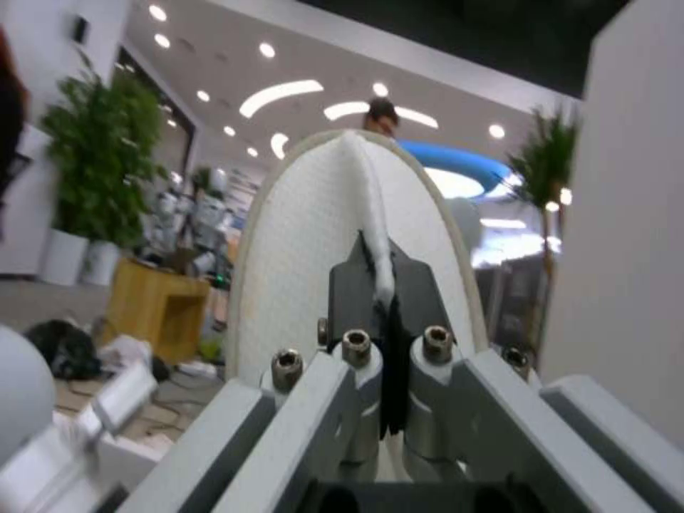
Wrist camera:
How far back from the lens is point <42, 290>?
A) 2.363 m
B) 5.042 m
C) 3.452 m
C
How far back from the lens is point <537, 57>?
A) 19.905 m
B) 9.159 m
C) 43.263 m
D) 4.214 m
D
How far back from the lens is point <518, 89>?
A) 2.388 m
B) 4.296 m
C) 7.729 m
B
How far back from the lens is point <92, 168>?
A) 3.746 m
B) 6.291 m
A
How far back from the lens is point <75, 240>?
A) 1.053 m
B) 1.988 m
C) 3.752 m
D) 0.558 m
C
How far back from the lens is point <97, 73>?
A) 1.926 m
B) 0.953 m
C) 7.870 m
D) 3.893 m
D
